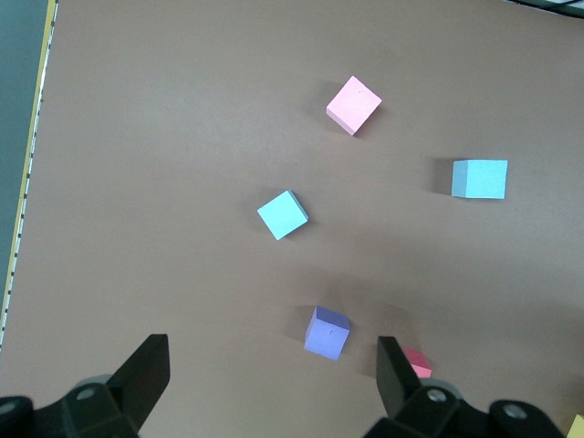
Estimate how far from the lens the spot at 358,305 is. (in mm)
The spot at 358,305 sits about 649 millimeters away.
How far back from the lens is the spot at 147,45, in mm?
It's roughly 619 millimeters from the lens.
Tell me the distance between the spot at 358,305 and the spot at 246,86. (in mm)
About 439 millimeters apart.
